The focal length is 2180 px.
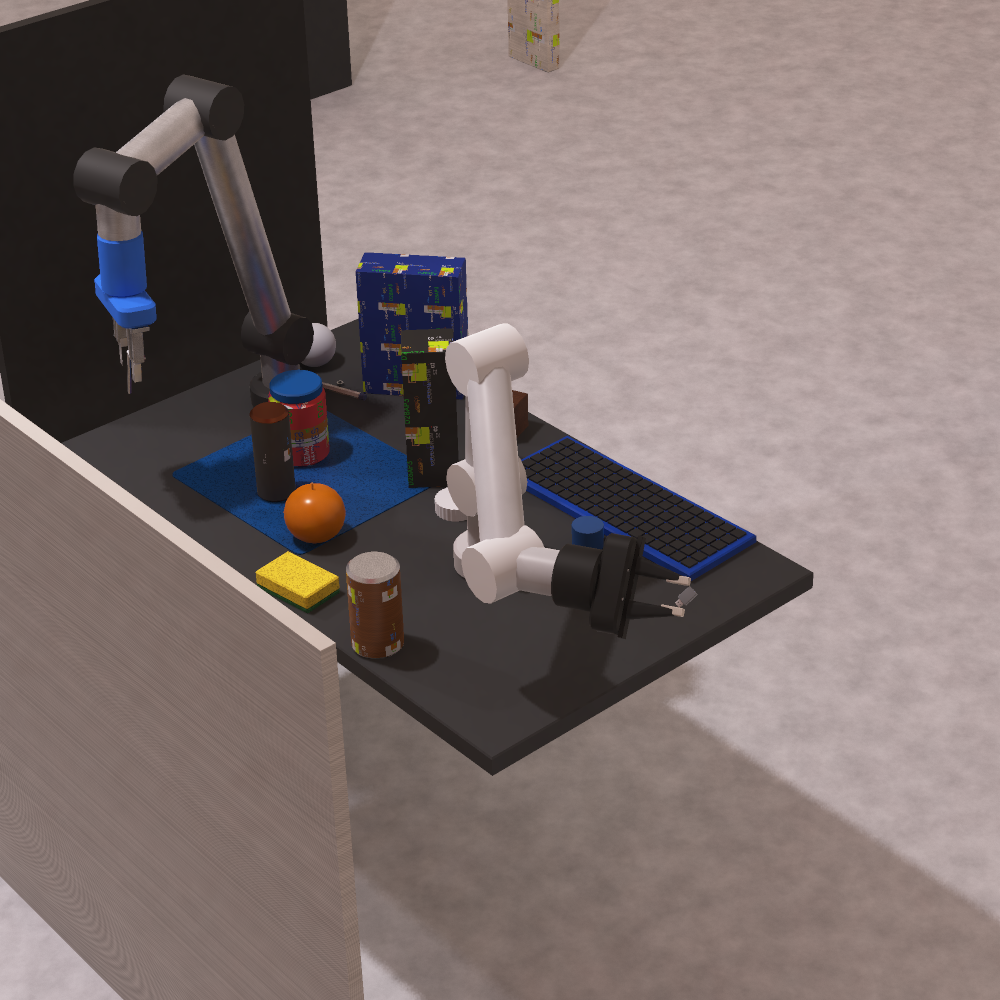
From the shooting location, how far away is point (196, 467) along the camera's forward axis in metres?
3.08

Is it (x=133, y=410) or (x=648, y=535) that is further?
(x=133, y=410)

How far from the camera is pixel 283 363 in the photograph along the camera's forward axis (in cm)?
316.6

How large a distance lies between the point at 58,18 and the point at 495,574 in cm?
105.9

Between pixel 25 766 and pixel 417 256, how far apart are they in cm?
91.8

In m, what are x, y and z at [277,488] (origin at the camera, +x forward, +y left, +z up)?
(2.987, 0.305, 0.016)

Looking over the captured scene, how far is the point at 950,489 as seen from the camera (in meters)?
4.21

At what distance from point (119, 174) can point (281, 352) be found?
469 mm

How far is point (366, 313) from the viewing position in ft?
10.41

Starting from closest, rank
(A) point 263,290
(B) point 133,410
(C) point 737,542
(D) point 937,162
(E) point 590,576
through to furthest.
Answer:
(E) point 590,576 < (C) point 737,542 < (A) point 263,290 < (B) point 133,410 < (D) point 937,162

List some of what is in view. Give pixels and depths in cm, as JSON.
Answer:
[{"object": "box", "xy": [405, 306], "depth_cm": 315.5}, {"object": "sponge", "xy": [297, 582], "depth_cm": 280.0}]

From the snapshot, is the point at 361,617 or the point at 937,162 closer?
the point at 361,617

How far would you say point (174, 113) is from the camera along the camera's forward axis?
283.1 centimetres

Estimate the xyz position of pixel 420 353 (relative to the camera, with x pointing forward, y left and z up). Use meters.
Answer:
(2.909, 0.106, 0.195)

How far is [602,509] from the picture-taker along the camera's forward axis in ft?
9.65

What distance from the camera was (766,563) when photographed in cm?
285.8

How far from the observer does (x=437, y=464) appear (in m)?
3.01

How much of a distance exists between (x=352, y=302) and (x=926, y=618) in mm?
1639
